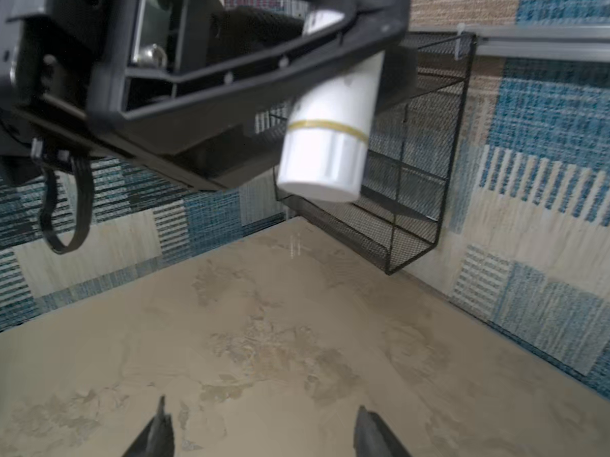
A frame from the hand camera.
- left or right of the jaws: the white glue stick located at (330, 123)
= right
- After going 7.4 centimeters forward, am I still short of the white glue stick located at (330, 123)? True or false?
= false
